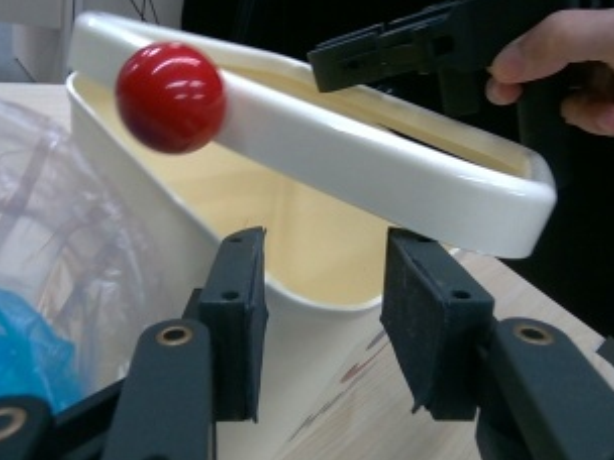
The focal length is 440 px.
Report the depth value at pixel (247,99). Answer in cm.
Somewhere near 11.9 cm.

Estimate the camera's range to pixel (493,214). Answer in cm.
Roughly 10.2 cm from the viewpoint.

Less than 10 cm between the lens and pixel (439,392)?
Yes.

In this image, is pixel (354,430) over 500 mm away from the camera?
No.

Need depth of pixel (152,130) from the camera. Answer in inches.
Around 4.3 in.

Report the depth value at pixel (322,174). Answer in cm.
About 11.0 cm from the camera.

